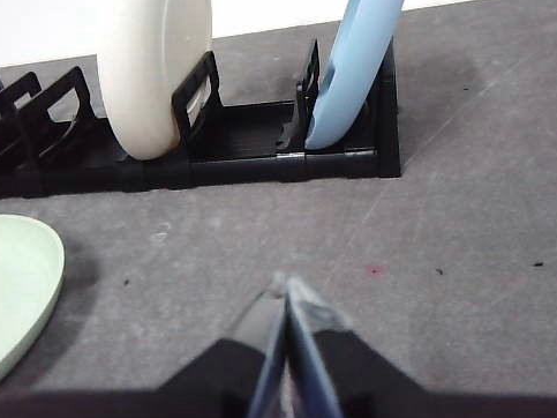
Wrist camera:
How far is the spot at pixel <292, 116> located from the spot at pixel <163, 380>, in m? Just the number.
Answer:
0.277
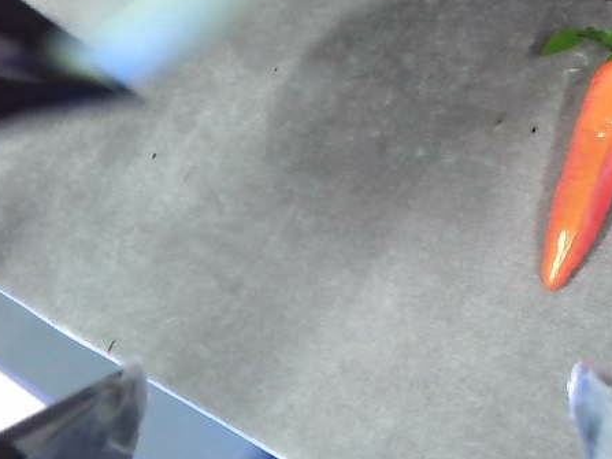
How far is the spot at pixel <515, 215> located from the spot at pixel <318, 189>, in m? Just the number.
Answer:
0.139
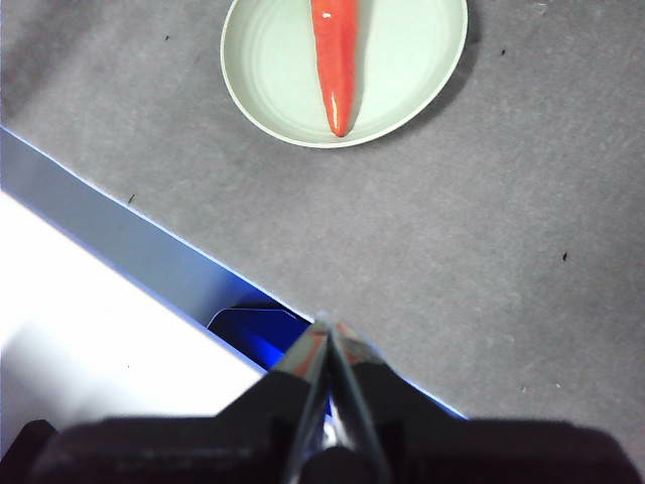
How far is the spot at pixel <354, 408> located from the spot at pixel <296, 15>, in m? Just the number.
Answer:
0.389
